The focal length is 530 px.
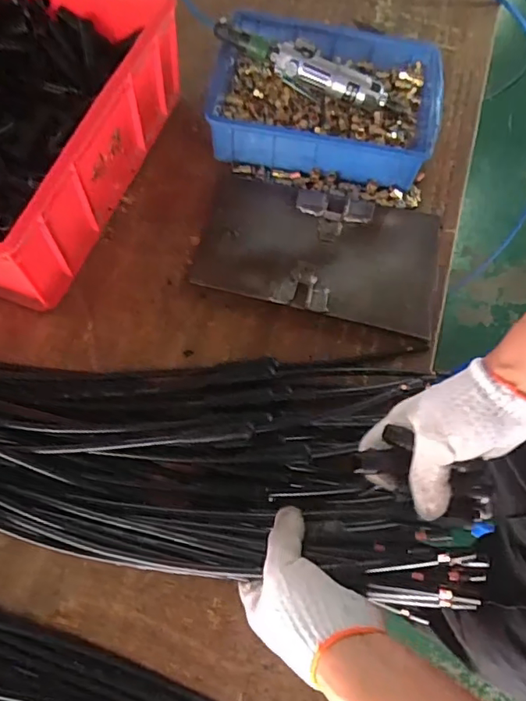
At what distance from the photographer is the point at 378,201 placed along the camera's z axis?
710 mm

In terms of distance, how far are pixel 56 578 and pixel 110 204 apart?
45.9cm

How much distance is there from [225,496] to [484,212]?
1.51m

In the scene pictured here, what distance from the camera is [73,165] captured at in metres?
0.56

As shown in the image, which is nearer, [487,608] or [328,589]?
[328,589]

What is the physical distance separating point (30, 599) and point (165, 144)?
1.979ft

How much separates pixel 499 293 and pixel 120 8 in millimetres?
1256

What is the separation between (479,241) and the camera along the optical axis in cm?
164.8

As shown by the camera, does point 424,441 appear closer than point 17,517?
Yes

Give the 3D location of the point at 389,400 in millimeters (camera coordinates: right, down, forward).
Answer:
(138, 55, 575)

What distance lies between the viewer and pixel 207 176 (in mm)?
731

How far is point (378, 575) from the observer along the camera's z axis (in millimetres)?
416

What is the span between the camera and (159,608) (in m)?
0.52

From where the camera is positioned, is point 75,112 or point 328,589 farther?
point 75,112

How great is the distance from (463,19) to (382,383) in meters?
0.68

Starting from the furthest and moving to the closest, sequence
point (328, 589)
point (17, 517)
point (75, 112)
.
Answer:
1. point (75, 112)
2. point (17, 517)
3. point (328, 589)

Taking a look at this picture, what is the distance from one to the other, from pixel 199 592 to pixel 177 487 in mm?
108

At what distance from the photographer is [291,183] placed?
2.354 ft

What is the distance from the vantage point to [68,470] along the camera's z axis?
1.760ft

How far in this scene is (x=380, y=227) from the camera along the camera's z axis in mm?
690

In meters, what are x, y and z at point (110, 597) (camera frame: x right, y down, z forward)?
(-0.153, 0.247, 0.525)

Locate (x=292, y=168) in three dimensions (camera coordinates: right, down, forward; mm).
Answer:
(40, -249, 716)

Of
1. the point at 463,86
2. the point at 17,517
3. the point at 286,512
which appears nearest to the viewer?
the point at 286,512
